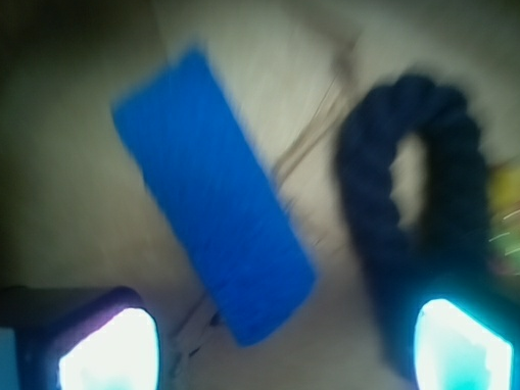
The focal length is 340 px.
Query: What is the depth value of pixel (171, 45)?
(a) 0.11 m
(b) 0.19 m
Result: (a)
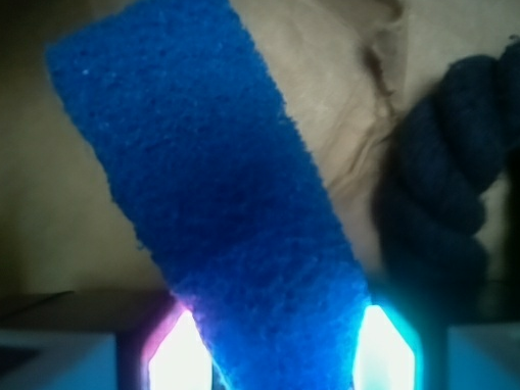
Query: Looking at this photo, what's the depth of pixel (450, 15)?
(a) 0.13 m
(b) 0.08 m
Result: (b)
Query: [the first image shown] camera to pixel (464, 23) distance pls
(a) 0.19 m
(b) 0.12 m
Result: (b)
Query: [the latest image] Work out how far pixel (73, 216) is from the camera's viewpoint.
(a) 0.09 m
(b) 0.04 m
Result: (a)
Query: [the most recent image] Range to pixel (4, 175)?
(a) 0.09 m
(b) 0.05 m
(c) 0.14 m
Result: (a)
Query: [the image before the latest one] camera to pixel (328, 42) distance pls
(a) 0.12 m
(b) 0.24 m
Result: (a)
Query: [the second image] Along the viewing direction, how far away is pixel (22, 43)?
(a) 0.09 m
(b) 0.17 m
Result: (a)
